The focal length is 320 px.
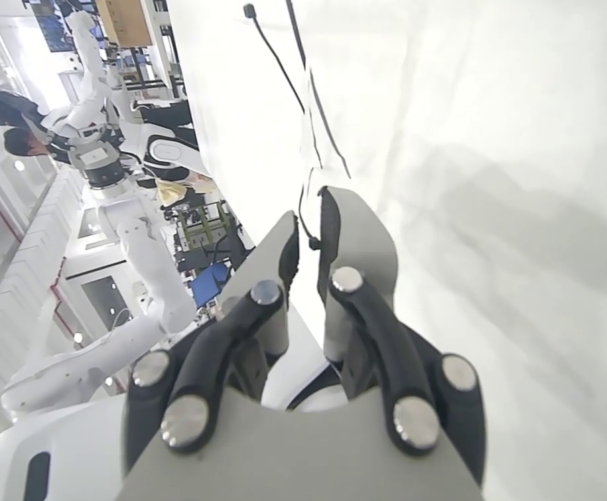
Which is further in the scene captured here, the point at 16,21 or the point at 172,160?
the point at 16,21

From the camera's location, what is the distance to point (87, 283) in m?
5.056

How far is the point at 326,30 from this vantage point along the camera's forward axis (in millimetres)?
144

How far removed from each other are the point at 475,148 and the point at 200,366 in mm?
107

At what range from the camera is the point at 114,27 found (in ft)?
4.440

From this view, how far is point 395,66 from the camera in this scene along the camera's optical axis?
0.115 meters

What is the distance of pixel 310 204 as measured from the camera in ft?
0.752

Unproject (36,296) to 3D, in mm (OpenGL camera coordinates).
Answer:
(-3761, -612, -4406)

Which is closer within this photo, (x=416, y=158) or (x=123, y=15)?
(x=416, y=158)

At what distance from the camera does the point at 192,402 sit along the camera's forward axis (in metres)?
0.065

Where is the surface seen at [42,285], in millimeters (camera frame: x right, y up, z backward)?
(-3781, -477, -4524)

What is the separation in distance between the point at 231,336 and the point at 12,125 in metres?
2.193

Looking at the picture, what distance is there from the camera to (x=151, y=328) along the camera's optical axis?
2.477 ft

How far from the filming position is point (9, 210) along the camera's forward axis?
174.33 inches

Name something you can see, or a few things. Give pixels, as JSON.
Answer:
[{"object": "black zip tie", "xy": [313, 240]}]

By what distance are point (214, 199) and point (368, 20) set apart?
4.052 m

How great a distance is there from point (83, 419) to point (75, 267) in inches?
216.70

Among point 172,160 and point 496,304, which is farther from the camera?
point 172,160
